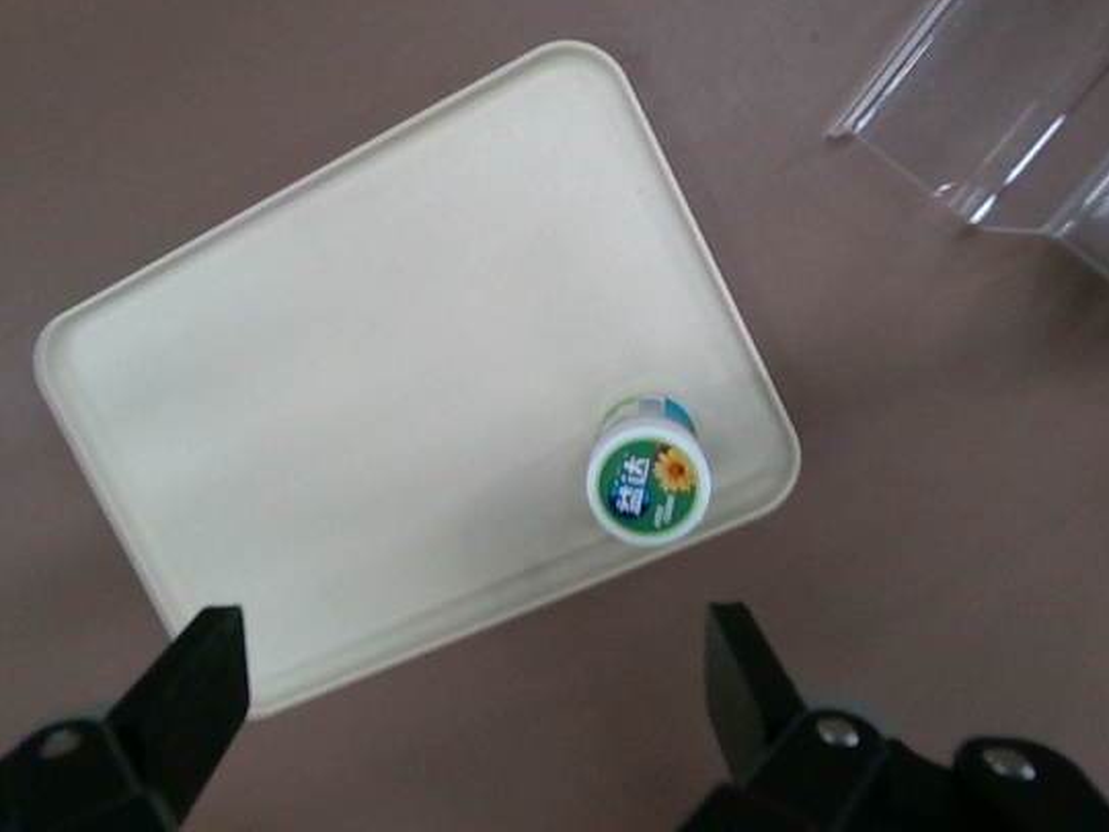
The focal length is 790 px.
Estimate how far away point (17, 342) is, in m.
0.461
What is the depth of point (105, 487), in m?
0.462
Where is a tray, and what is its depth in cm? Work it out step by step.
Position in the image: (383, 381)
Opposite edges: (122, 546), (708, 252)
Apparent size = sqrt((708 - 122)**2 + (546 - 252)**2) = 656 px
Real size ~ 37.4 cm
Depth = focal length * real size / apparent size = 790 * 37.4 / 656 = 45.0 cm
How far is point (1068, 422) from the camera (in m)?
0.376
